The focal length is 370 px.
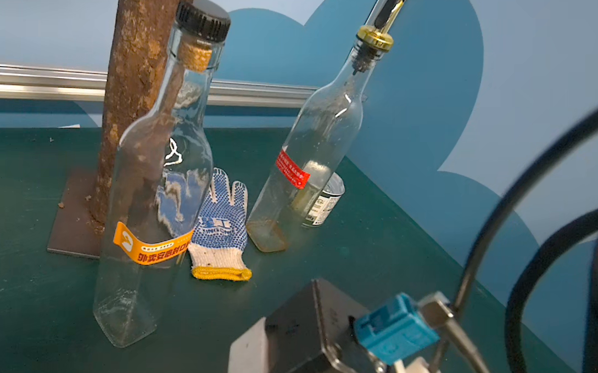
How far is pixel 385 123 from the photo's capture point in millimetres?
827

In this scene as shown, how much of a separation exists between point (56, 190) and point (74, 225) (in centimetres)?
5.9

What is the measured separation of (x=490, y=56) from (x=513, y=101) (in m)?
0.077

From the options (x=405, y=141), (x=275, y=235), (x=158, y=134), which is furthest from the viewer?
(x=405, y=141)

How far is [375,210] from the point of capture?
70.8cm

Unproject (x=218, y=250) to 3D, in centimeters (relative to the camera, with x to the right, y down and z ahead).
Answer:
(-9.9, 7.4, 43.2)

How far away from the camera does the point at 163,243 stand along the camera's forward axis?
0.795 feet

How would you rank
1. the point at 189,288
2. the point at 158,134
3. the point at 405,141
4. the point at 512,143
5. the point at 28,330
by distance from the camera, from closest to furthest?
the point at 158,134, the point at 28,330, the point at 189,288, the point at 512,143, the point at 405,141

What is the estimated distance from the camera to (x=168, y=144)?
215 mm

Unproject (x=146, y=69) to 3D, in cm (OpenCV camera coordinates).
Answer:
(-12.6, -8.9, 29.3)

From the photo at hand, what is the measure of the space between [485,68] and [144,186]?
0.649 metres

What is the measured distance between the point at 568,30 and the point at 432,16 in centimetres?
19.5

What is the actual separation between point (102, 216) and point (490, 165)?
62.2cm

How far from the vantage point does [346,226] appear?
622mm

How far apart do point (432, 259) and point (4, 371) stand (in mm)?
624

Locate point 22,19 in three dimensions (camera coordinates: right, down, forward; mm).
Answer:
(-333, -191, 405)

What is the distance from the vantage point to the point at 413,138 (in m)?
0.792

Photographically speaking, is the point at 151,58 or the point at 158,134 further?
the point at 151,58

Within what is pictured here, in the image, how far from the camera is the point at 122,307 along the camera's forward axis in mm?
274

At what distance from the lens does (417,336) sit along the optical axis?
0.107m

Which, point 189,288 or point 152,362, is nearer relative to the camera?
point 152,362

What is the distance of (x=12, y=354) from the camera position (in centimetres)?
24.2
